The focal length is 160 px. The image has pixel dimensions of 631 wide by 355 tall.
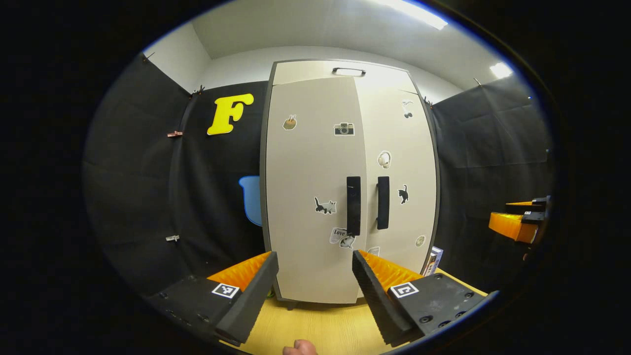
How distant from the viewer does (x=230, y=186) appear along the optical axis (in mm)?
799

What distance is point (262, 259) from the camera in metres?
0.123

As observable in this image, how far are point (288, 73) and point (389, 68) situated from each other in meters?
0.385

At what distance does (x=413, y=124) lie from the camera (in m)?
0.378

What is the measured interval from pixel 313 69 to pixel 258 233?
0.926 m

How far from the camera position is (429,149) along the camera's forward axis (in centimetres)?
37.1

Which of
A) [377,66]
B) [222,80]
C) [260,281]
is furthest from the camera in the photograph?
[222,80]

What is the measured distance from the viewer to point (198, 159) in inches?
30.05

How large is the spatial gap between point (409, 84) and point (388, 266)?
2.037ft

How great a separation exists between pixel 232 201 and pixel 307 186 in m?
0.653

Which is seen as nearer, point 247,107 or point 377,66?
point 377,66

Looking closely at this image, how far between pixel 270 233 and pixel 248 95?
0.990 m

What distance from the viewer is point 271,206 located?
344mm

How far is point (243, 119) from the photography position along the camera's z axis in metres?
0.840

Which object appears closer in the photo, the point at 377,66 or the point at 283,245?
the point at 283,245

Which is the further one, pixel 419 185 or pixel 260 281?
pixel 419 185

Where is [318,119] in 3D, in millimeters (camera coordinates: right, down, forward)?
(7, -153, 336)

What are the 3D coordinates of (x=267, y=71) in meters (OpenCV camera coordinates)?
(-0.358, -0.924, 0.896)

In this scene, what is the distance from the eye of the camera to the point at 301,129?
34.2 cm

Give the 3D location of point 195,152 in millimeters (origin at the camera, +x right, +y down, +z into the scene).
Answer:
(-743, -185, 762)

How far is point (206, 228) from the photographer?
0.727m

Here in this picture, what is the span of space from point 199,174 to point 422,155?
1.061 meters

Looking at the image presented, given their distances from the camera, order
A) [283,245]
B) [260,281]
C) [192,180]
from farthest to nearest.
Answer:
[192,180], [283,245], [260,281]
